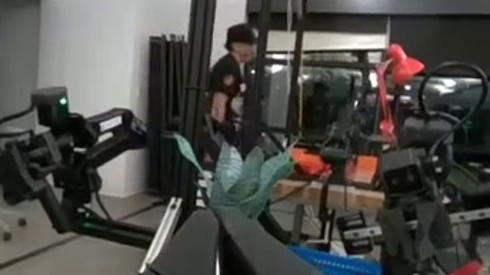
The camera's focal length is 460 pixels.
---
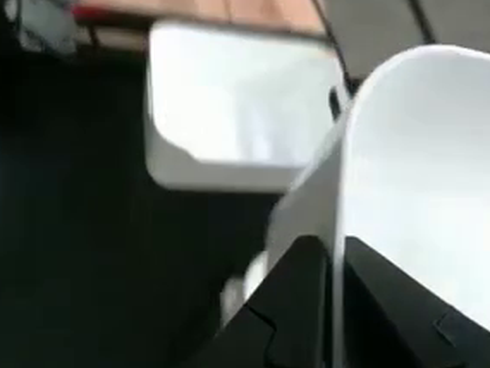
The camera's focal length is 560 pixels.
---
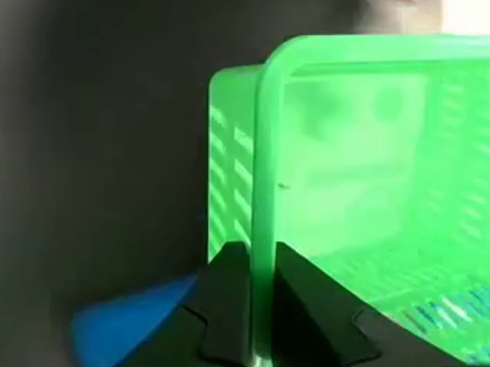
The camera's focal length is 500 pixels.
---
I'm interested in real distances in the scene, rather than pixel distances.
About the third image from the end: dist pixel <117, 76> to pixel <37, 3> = 1.04 m.
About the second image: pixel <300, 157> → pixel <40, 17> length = 0.28 m.
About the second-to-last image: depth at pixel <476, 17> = 2.30 m.
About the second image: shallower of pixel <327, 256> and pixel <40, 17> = Pixel <327, 256>.
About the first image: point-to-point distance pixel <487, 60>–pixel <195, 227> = 3.96 m.
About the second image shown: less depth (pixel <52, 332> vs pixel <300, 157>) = Pixel <52, 332>.
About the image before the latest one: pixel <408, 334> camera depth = 0.07 m.
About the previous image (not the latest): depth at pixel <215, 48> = 0.54 m.
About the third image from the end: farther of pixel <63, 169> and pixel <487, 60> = Pixel <487, 60>.
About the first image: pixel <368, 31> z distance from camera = 3.72 m.
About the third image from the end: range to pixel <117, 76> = 3.89 m.
